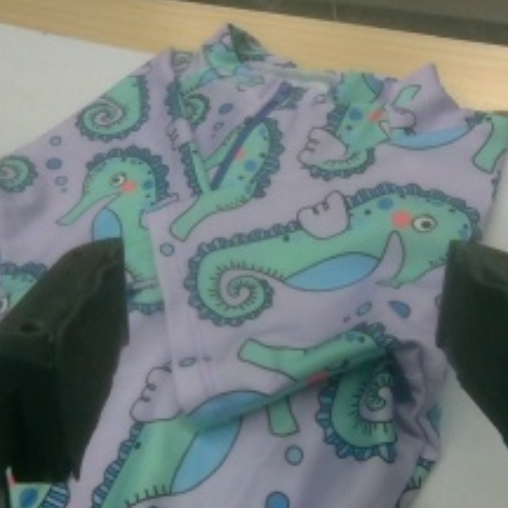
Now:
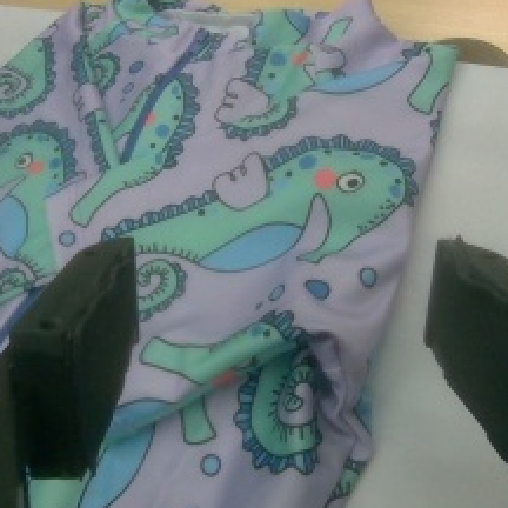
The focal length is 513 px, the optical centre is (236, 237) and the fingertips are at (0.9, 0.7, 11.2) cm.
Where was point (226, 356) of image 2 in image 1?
[321, 357]
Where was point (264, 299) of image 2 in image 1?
[351, 314]
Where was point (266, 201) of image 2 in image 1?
[347, 233]
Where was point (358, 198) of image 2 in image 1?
[431, 238]
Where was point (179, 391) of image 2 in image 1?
[275, 386]
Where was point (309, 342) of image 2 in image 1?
[395, 351]
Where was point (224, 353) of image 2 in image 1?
[319, 355]
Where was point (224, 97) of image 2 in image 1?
[306, 142]
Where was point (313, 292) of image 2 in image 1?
[397, 311]
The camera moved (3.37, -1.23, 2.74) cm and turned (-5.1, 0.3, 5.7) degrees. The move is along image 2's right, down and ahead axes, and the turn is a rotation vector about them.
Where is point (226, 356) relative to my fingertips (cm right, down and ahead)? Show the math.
In image 1: (321, 357)
Lens distortion: small
With the camera's turn undone = (321, 357) rotated by (5.1, -0.3, -5.7) degrees = (326, 301)
Parallax in x = 326 − 226 = 100 px
Pixels from centre = 326 − 236 = 90 px
Depth = (focal length × move right − pixels from centre × move ahead) / parallax = (513 × 3.37 − 90 × 2.74) / 100 = (1728.81 − 246.6) / 100 = 1482.21 / 100 = 14.8 cm
Right of the camera = (x − centre x) × depth / focal length = (226 − 236) × 14.8 / 513 = -0.3 cm
Down from the camera = (y − centre y) × depth / focal length = (356 − 237) × 14.8 / 513 = 3.4 cm
Offset = (right, down, depth) − fingertips = (-0.3, 3.4, 14.8) − (0.9, 0.7, 11.2) = (-1.2, 2.7, 3.6) cm
Between the fingers? no
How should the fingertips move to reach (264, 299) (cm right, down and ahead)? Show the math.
In image 1: (351, 314)
Lens distortion: small
With the camera's turn undone = (351, 314) rotated by (5.1, -0.3, -5.7) degrees = (352, 256)
Parallax in x = 352 − 264 = 88 px
Pixels from centre = 352 − 236 = 116 px
Depth = (focal length × move right − pixels from centre × move ahead) / parallax = (513 × 3.37 − 116 × 2.74) / 88 = (1728.81 − 317.84) / 88 = 1410.97 / 88 = 16.0 cm
Right of the camera = (x − centre x) × depth / focal length = (264 − 236) × 16.0 / 513 = 0.9 cm
Down from the camera = (y − centre y) × depth / focal length = (299 − 237) × 16.0 / 513 = 1.9 cm
Offset = (right, down, depth) − fingertips = (0.9, 1.9, 16.0) − (0.9, 0.7, 11.2) = (0.0, 1.2, 4.8) cm
Between the fingers? no
